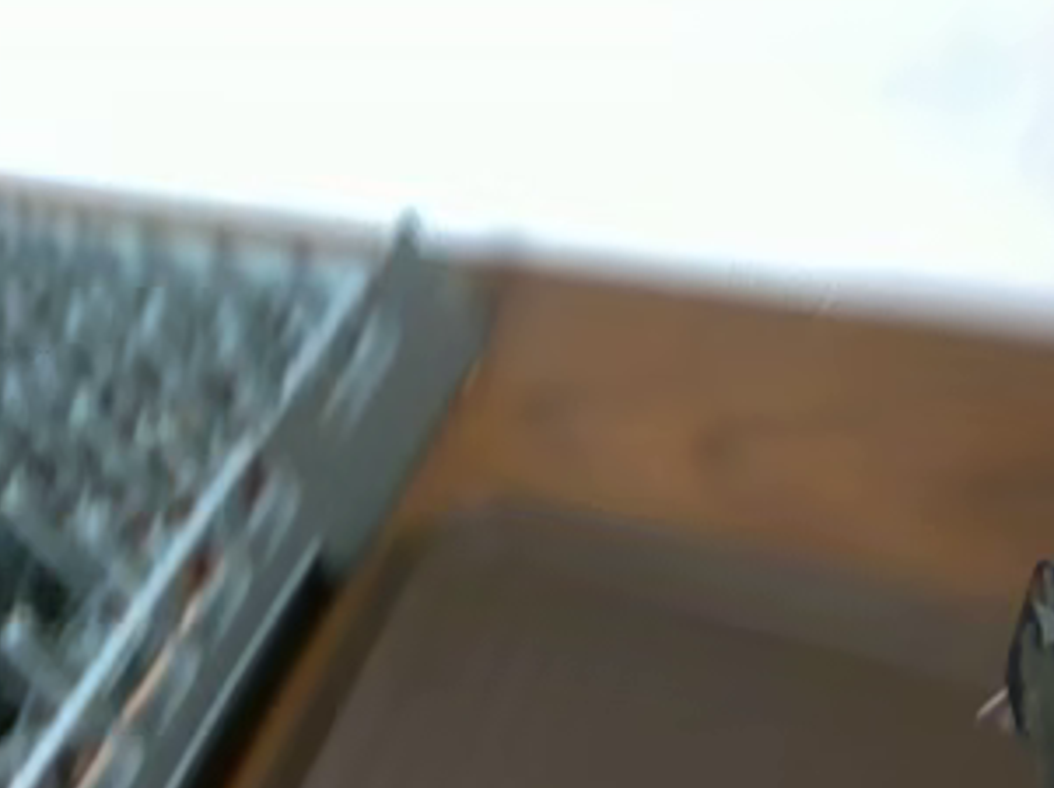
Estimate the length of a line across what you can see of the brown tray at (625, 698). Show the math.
Actual span ≈ 26.2 cm
Edges: (320, 691), (989, 691)
Span in pixels = 989 - 320 = 669 px
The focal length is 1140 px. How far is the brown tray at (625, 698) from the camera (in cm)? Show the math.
Distance from the camera = focal length × actual span / span in pixels = 1140 × 26.2 / 669 = 44.6 cm
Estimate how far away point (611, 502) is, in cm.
51.6
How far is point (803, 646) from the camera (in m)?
0.439
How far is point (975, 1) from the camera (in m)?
0.428
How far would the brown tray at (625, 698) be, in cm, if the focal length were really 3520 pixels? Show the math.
Distance from the camera = focal length × actual span / span in pixels = 3520 × 26.2 / 669 = 137.9 cm
